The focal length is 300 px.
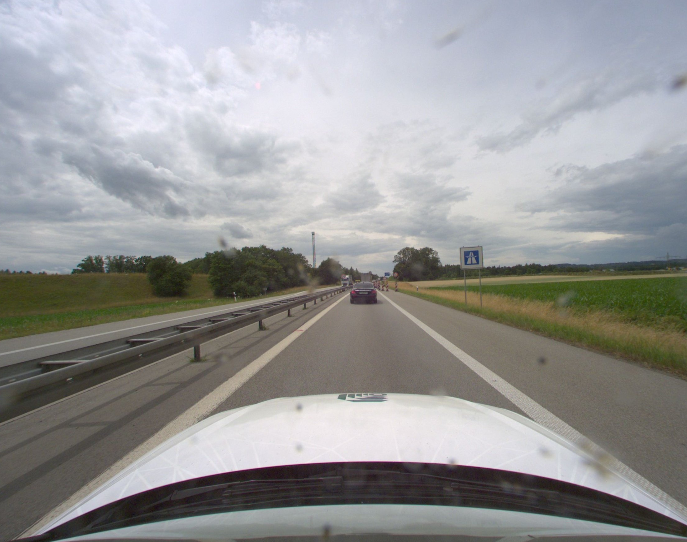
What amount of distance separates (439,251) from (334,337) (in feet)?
39.1

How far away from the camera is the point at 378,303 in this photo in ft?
65.0

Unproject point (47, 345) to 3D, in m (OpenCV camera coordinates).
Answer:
(-8.39, 2.11, 8.93)

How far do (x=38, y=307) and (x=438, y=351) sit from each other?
315 feet

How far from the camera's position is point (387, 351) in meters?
6.23

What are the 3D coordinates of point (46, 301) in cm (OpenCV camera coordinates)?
(-6903, 725, 7359)

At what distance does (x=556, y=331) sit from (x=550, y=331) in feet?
0.54

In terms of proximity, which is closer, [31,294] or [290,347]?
[290,347]

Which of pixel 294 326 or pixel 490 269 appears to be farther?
pixel 490 269

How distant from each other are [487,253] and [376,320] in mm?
8298

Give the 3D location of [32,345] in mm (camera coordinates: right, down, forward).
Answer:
(-8926, 2139, 9074)

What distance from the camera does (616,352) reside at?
5.55 meters

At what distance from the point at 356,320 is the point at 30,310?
90.4 metres

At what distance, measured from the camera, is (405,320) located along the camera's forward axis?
10.9 metres

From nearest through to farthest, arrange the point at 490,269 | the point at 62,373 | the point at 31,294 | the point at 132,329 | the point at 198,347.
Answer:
1. the point at 62,373
2. the point at 198,347
3. the point at 132,329
4. the point at 490,269
5. the point at 31,294

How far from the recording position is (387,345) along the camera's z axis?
6.84 metres

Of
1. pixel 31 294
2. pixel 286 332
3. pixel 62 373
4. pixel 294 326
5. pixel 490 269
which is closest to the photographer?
pixel 62 373

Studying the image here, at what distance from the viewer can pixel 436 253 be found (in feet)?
57.3

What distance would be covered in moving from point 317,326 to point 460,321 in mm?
5032

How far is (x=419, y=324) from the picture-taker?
9933 mm

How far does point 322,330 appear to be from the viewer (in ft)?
30.1

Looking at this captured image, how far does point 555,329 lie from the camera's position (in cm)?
758

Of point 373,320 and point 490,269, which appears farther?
point 490,269
